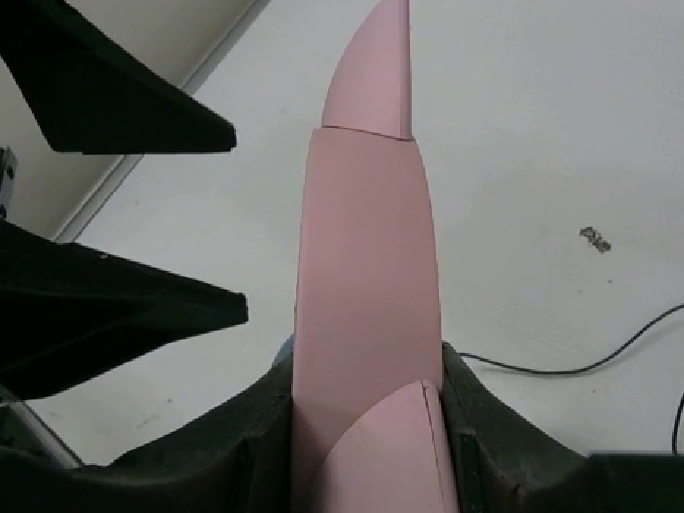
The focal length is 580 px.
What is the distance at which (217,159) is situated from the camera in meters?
0.68

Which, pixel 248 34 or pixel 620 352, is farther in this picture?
pixel 248 34

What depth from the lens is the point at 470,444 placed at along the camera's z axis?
0.08 meters

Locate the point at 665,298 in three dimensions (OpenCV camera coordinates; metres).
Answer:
(0.236, 0.030, 0.397)

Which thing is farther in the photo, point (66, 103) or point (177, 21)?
point (177, 21)

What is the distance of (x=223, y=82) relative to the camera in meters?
0.75

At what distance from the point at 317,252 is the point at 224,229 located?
51.0 cm

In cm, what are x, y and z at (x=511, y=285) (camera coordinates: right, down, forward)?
(13.7, 2.3, 45.3)

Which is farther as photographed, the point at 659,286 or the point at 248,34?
the point at 248,34

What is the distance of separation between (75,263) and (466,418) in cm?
12.9

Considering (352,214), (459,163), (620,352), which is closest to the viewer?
(352,214)

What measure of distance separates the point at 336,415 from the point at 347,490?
14mm

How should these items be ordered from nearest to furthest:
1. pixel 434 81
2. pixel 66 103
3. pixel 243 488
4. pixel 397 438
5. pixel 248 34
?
pixel 243 488
pixel 397 438
pixel 66 103
pixel 434 81
pixel 248 34

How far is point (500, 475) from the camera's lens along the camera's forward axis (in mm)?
63

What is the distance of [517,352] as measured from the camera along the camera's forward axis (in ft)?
1.39

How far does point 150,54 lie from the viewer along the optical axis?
790 mm

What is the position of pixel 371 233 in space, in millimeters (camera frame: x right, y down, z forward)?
(7, -5, 126)

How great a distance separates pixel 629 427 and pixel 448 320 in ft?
0.51

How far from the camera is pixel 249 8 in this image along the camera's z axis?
82.6cm

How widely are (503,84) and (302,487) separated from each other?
532 mm

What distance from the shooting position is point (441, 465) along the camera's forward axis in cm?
9.3

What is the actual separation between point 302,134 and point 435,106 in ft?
0.50

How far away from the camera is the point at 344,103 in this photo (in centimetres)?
15.0
